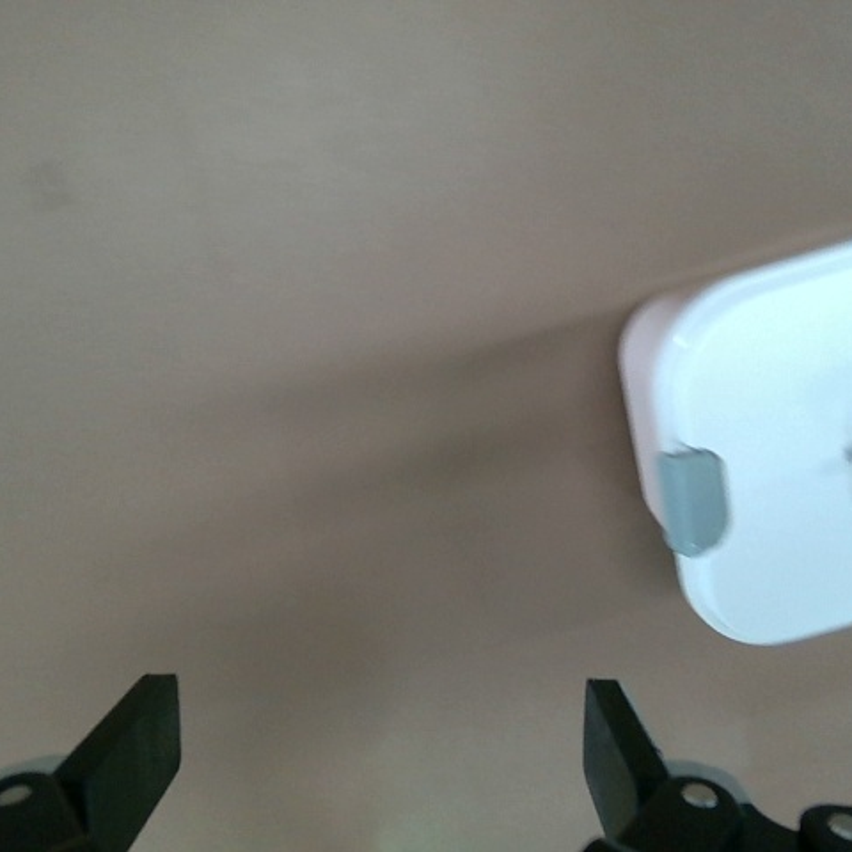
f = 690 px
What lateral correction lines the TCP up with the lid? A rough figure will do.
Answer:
23 cm to the right
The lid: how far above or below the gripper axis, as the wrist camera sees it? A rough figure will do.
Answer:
7 cm up
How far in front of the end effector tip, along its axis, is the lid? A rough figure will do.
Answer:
23 cm
